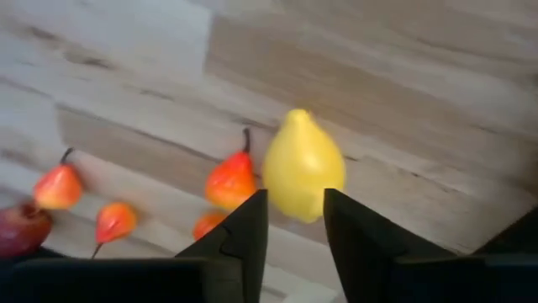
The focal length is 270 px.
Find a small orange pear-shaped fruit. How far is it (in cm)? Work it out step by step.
Position in the image: (59, 186)
Opposite edges: (49, 172), (78, 199)
Size in the image = √((78 − 49)² + (199 − 172)²) = 40 px
True size ≈ 2.9 cm
Distance from the camera = focal length × true size / size in the image = 270 × 2.9 / 40 = 19.6 cm
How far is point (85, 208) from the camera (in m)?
0.253
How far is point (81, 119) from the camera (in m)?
0.189
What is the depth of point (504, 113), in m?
0.127
